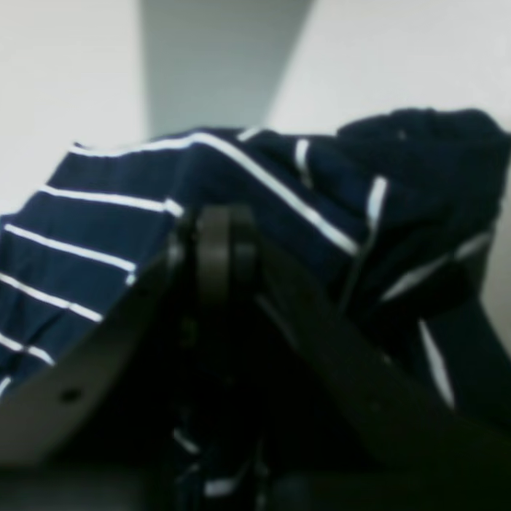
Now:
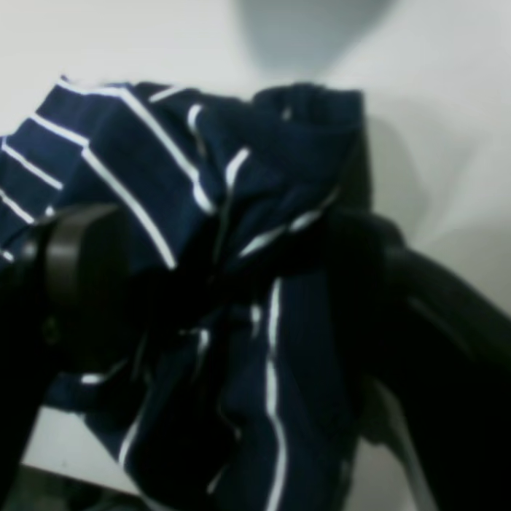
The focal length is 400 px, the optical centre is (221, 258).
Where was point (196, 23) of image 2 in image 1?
[117, 133]
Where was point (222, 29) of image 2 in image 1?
[137, 142]
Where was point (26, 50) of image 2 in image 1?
out of view
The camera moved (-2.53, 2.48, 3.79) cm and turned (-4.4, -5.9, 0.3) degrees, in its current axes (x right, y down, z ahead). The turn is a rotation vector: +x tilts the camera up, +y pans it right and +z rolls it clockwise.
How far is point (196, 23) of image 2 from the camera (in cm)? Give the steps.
In image 1: (117, 133)
Lens distortion: small
Without the rotation = (117, 133) rotated by (4.4, 5.9, -0.3) degrees = (157, 102)
Shift in y = 102 - 23 = 79 px
Pixels from centre = 102 - 258 = -156 px
Depth = (focal length × move down - pixels from centre × move ahead) / shift = (400 × 2.48 - (-156) × 3.79) / 79 = (992 - (-591.24)) / 79 = 1583.24 / 79 = 20.0 cm
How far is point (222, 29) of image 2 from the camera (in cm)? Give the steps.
In image 1: (137, 142)
Lens distortion: small
Without the rotation = (137, 142) rotated by (4.4, 5.9, -0.3) degrees = (177, 110)
Shift in y = 110 - 29 = 81 px
Pixels from centre = 110 - 258 = -148 px
Depth = (focal length × move down - pixels from centre × move ahead) / shift = (400 × 2.48 - (-148) × 3.79) / 81 = (992 - (-560.92)) / 81 = 1552.92 / 81 = 19.2 cm
